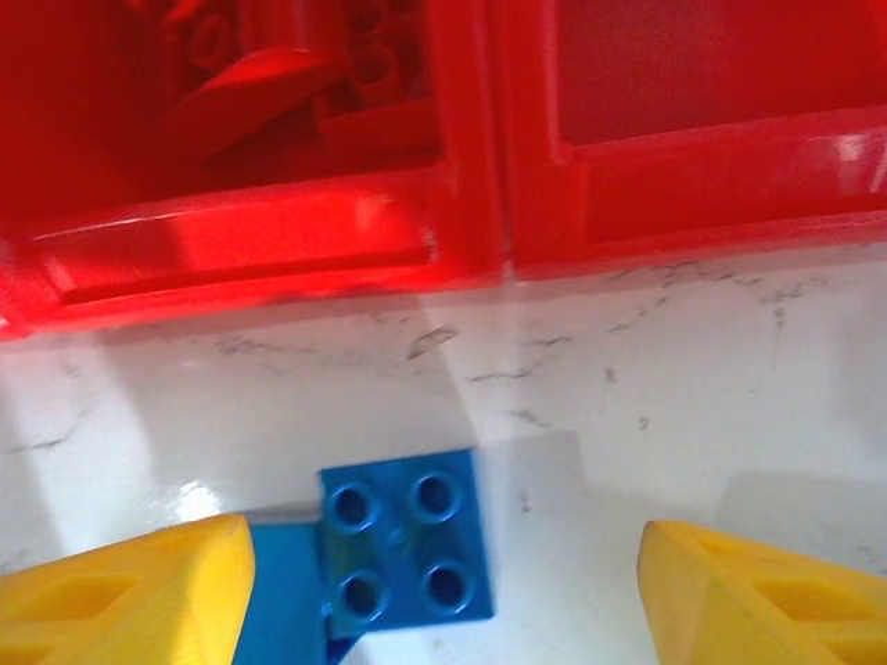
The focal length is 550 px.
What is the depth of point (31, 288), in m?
0.125
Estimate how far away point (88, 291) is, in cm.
12.7
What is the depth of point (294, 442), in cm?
15.0
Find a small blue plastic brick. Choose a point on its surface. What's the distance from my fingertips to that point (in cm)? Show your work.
Where the fingertips would meet: at (446, 547), depth ≈ 9.3 cm
Small blue plastic brick: at (402, 546), depth ≈ 10.2 cm
Forward = object depth - fingertip depth = 10.2 - 9.3 = 0.9 cm
Right of the fingertips ≈ -0.8 cm
Down from the fingertips ≈ 0.3 cm
Straight-line distance = √(forward² + right² + down²) = √(0.9² + (-0.8)² + 0.3²) = 1.2 cm
